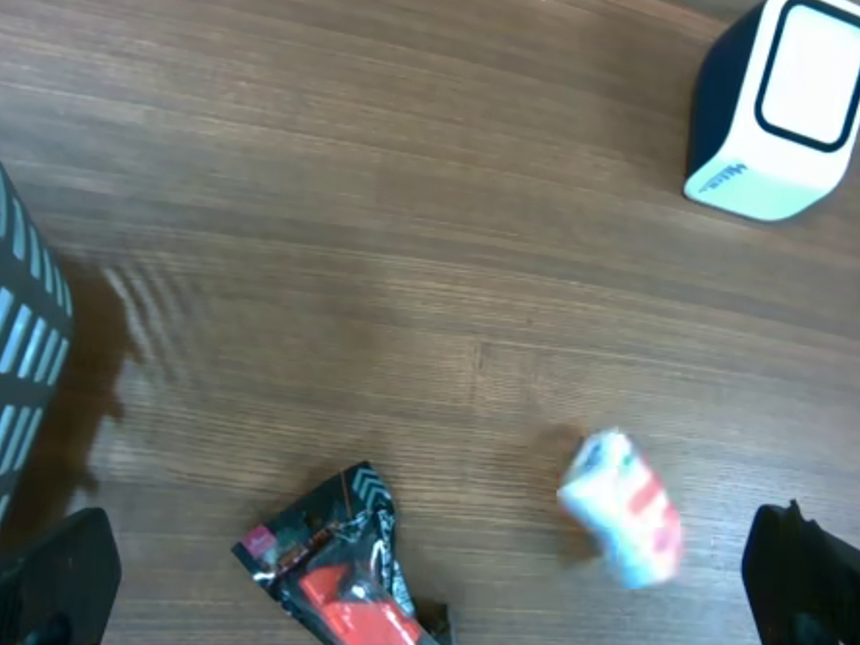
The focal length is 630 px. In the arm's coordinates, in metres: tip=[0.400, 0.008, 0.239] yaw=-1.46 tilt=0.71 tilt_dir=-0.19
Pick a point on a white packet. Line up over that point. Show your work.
White packet: at (623, 508)
Going straight down, the gripper lands at: (313, 482)
Offset right in the image ≈ 0.162 m
Offset up in the image ≈ -0.013 m
Image right, in the arm's axes = (cos(yaw), sin(yaw)) = (cos(-1.46), sin(-1.46)) = (0.111, -0.994)
Image up, in the arm's axes = (-sin(yaw), cos(yaw)) = (0.994, 0.111)
Move = offset right · image right + offset up · image up = 0.162 · (0.111, -0.994) + (-0.013) · (0.994, 0.111) = (0.005, -0.162) m
New position = tip + move = (0.400, 0.008) + (0.005, -0.162) = (0.405, -0.154) m
Length of the move = √(0.005² + (-0.162)²) = 0.162 m
Lined up before moving (within 0.02 m)? 0.162 ≥ 0.02, so no
